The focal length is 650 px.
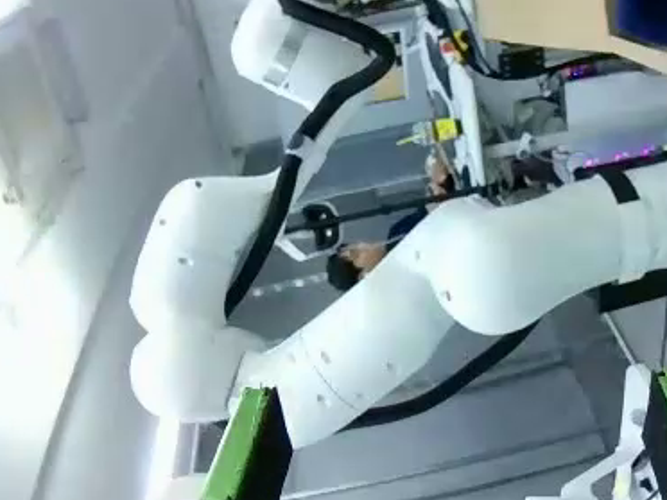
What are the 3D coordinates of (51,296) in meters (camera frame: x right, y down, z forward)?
(-1.239, 0.207, 2.682)

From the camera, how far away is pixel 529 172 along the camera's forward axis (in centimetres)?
240.8

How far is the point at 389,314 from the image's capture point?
2.118ft

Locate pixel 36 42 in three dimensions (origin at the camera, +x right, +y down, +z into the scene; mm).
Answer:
(-1480, -987, 2876)

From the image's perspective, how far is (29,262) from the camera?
256.2cm

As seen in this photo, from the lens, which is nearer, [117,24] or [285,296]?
[117,24]

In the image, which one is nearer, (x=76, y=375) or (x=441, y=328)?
(x=441, y=328)

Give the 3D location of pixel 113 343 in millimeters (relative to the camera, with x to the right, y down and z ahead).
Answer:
(-1114, 468, 3160)

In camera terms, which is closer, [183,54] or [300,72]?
[300,72]

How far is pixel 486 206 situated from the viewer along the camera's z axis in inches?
24.74

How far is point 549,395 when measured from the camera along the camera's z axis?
3426 mm

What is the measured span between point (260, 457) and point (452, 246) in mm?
497

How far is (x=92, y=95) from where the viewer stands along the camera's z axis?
342.7 cm

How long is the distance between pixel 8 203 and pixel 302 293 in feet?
7.790

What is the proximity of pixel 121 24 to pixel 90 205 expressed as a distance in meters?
1.452

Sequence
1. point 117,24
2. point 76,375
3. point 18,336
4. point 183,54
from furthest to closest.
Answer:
point 183,54 → point 117,24 → point 76,375 → point 18,336

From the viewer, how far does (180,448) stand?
3401mm

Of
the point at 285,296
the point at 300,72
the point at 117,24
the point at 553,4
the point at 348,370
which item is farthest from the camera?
the point at 285,296

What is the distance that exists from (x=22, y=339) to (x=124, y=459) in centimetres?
86.2

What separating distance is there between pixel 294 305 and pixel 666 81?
9.622 feet

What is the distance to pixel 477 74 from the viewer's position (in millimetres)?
2150

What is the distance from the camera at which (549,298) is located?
0.584m

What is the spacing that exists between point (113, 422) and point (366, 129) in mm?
3047
